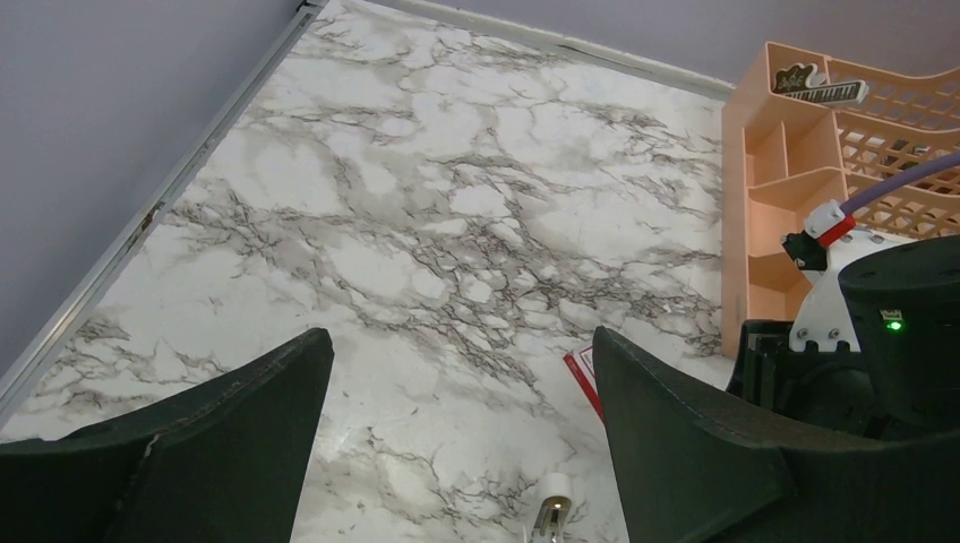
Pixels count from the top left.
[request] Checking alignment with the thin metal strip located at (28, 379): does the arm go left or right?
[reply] left
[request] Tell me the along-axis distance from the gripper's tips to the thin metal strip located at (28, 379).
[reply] approximately 9.8 cm
